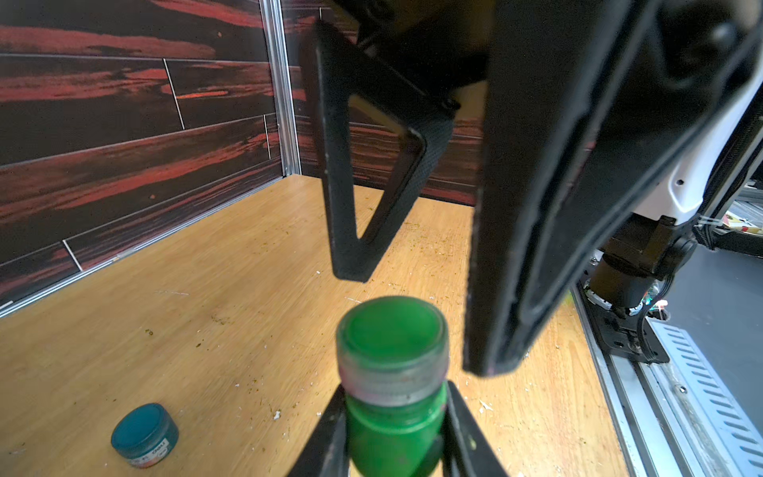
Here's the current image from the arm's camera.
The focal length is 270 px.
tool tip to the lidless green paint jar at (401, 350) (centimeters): 3.8
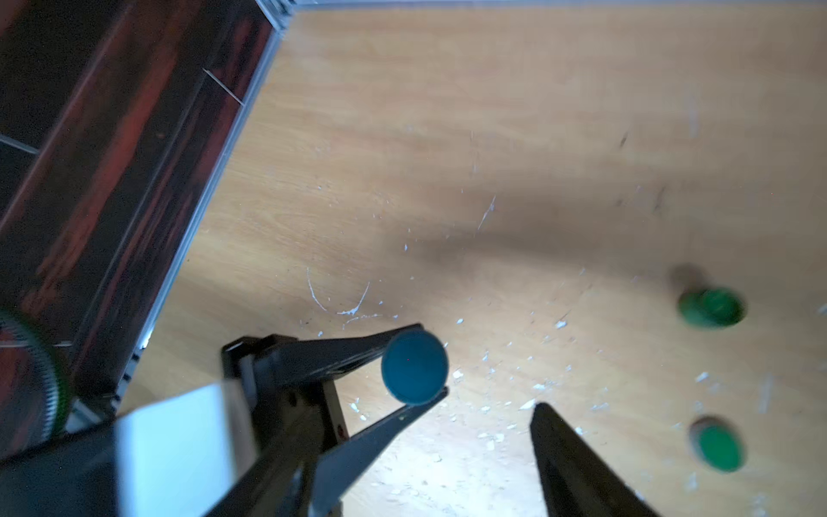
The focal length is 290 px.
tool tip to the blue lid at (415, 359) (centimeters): 3.9
